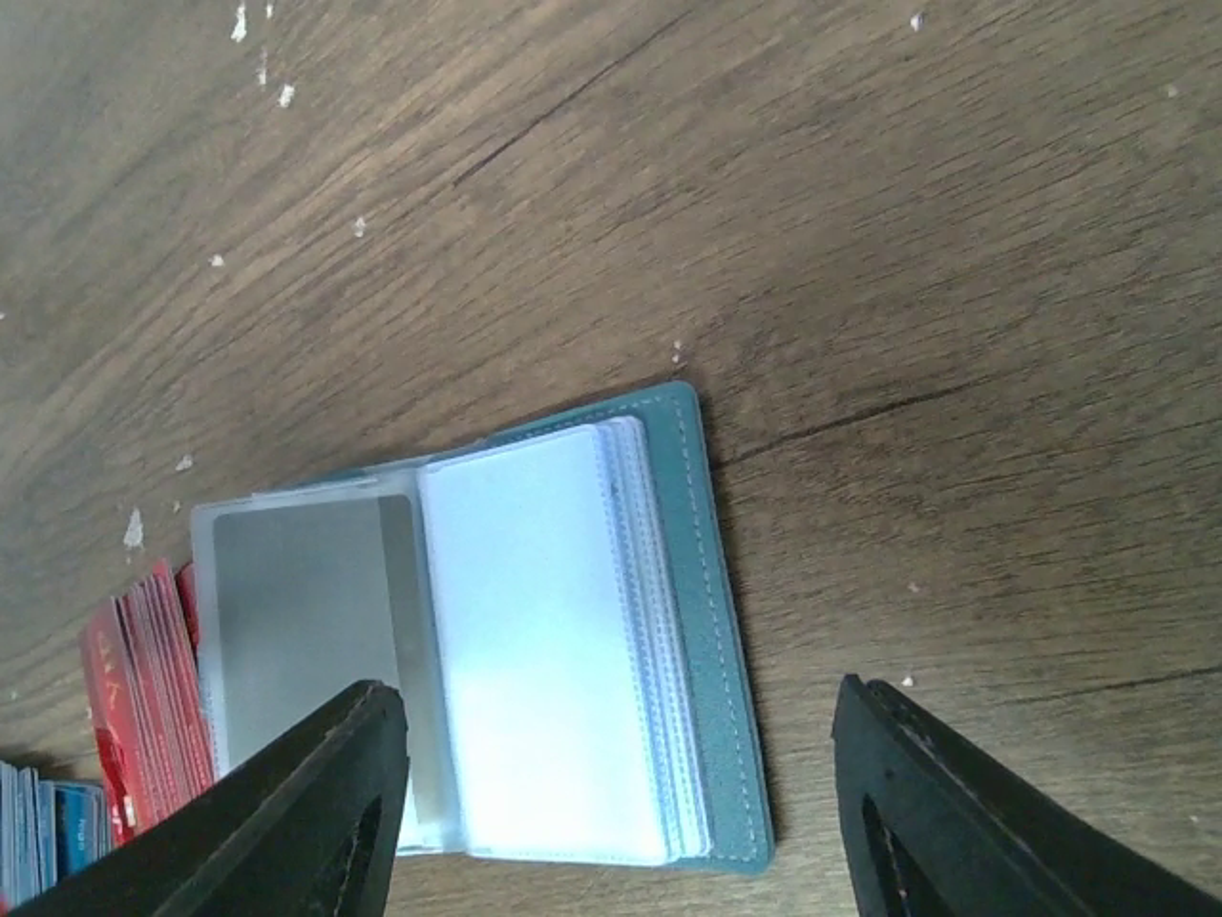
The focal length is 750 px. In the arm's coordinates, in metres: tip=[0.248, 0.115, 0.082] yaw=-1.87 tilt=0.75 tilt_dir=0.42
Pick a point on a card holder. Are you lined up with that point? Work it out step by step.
Card holder: at (554, 650)
Where the gripper would land, going straight down: (795, 652)
Gap right in the image ~ -0.051 m
Gap up in the image ~ -0.002 m
Image right, in the arm's axes = (cos(yaw), sin(yaw)) = (cos(-1.87), sin(-1.87)) = (-0.295, -0.956)
Image up, in the arm's axes = (-sin(yaw), cos(yaw)) = (0.956, -0.295)
Move = gap right * image right + gap up * image up = -0.051 * (-0.295, -0.956) + (-0.002) * (0.956, -0.295) = (0.013, 0.049) m
New position = tip + move = (0.248, 0.115) + (0.013, 0.049) = (0.261, 0.164) m
Length of the move = sqrt(0.013**2 + 0.049**2) = 0.051 m
Lined up (within 0.02 m)? 0.051 >= 0.02, so no
